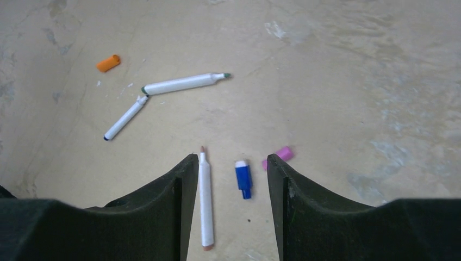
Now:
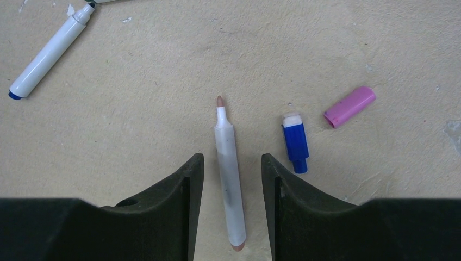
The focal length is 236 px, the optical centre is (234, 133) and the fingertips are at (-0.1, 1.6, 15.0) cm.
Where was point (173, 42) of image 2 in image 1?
[183, 115]
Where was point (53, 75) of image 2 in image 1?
[124, 129]
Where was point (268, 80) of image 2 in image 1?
[231, 138]
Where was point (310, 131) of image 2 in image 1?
[255, 172]
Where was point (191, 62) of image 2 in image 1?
[190, 126]
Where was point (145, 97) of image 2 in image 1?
[165, 144]
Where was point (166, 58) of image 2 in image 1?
[178, 123]
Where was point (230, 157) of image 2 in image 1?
[206, 185]
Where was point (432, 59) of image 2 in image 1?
[332, 131]
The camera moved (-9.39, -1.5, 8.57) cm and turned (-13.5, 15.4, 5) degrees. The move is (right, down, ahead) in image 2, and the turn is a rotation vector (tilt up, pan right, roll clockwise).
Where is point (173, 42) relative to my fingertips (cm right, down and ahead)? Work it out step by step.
In image 1: (183, 115)
Lens distortion: small
With the camera's turn undone = (183, 115) rotated by (13.5, -15.4, -5) degrees = (102, 60)
Disparity in x = 102 − 173 = -71 px
Pixels from centre = 102 − 234 = -132 px
Depth = (focal length × move right − pixels from centre × move ahead) ÷ disparity = (236 × (-9.39) − (-132) × 8.57) ÷ (-71) = (-2216.04 − (-1131.24)) ÷ (-71) = -1084.8 ÷ (-71) = 15.3 cm
Right of the camera = (x − centre x) × depth ÷ focal length = (173 − 234) × 15.3 ÷ 236 = -4.0 cm
Down from the camera = (y − centre y) × depth ÷ focal length = (42 − 133) × 15.3 ÷ 236 = -5.9 cm
From the fingertips = (right, down, depth) − fingertips = (-4.0, -5.9, 15.3) − (-0.1, 1.6, 15.0) = (-3.9, -7.5, 0.3) cm
Is that point where the fingertips would close? no
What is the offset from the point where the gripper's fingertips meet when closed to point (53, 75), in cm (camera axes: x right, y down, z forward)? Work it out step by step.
In image 1: (124, 129)
Lens distortion: small
With the camera's turn undone = (124, 129) rotated by (13.5, -15.4, -5) degrees = (25, 81)
Disparity in x = 25 − 53 = -28 px
Pixels from centre = 25 − 234 = -209 px
Depth = (focal length × move right − pixels from centre × move ahead) ÷ disparity = (236 × (-9.39) − (-209) × 8.57) ÷ (-28) = (-2216.04 − (-1791.13)) ÷ (-28) = -424.91 ÷ (-28) = 15.2 cm
Right of the camera ≈ -11.9 cm
Down from the camera ≈ -3.8 cm
From the fingertips = (right, down, depth) − fingertips = (-11.9, -3.8, 15.2) − (-0.1, 1.6, 15.0) = (-11.8, -5.4, 0.2) cm
Is that point where the fingertips would close? no
